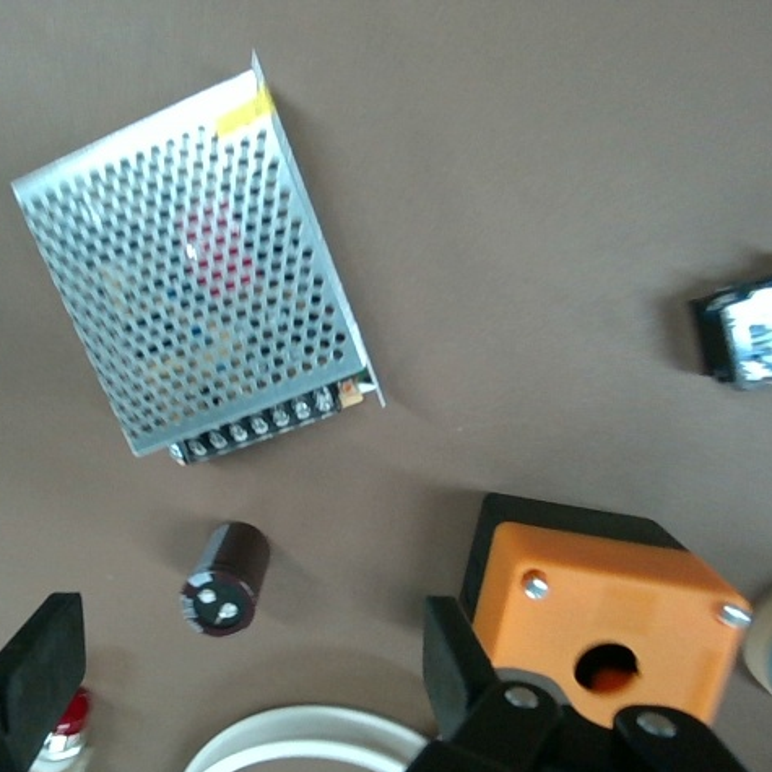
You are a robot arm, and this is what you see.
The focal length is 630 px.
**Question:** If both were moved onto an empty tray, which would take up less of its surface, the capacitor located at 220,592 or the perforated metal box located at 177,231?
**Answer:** the capacitor

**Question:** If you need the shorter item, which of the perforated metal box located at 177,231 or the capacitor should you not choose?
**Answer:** the perforated metal box

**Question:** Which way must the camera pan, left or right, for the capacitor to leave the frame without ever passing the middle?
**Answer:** right

